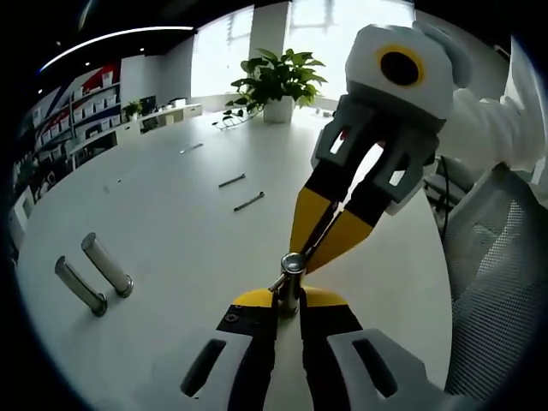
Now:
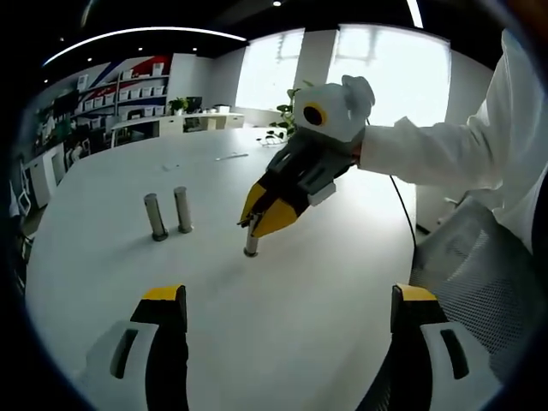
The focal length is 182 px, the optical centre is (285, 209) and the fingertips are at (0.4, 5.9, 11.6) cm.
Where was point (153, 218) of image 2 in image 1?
[76, 288]
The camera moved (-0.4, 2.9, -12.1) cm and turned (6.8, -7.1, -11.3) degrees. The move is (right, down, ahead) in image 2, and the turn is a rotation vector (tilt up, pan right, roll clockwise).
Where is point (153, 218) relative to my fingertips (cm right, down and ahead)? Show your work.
In image 1: (76, 288)
Lens distortion: too large to triangulate
Depth ≈ 19.5 cm
Right of the camera ≈ -17.5 cm
Down from the camera ≈ 1.2 cm
From the fingertips = (right, down, depth) - fingertips = (-17.5, 1.2, 19.5) - (0.4, 5.9, 11.6) = (-17.9, -4.7, 7.9) cm
Would closing now pinch that exact spot? no
